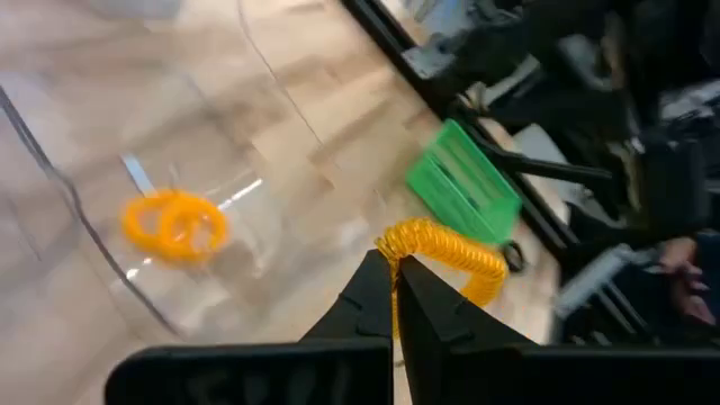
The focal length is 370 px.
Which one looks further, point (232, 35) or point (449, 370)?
point (232, 35)

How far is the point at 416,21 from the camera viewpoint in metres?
0.690

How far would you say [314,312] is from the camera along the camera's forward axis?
32.0 centimetres

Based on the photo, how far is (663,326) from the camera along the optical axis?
66.1 cm

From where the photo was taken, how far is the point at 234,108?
0.363 meters

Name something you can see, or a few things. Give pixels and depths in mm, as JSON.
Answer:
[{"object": "orange spring keychain", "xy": [442, 252], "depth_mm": 113}, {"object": "orange coil", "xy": [396, 244], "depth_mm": 104}]

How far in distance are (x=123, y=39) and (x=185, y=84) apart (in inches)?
2.41

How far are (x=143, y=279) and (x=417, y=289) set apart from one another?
241mm

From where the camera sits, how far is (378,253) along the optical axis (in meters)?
0.105

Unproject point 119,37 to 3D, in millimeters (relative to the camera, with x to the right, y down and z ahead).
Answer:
(-217, -150, 321)

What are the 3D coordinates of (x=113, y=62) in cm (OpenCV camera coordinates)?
(-21.3, -12.3, 30.7)

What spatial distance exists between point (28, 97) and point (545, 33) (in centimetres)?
34.6

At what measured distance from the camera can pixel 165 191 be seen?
0.899ft

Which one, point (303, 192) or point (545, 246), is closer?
point (303, 192)

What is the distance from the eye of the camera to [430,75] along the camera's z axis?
58.5 centimetres

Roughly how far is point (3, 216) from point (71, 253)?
0.042 metres

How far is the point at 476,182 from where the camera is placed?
0.531 m

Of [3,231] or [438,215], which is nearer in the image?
[3,231]
